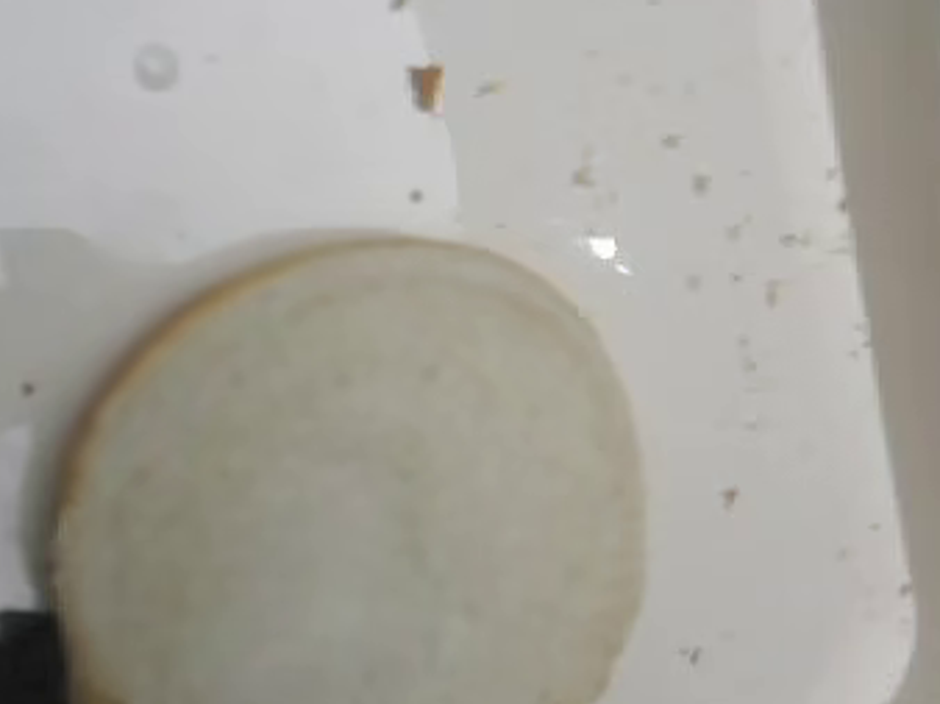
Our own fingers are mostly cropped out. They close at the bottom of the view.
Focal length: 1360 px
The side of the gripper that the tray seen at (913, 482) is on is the right.
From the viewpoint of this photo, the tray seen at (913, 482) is twenty-seven centimetres away.
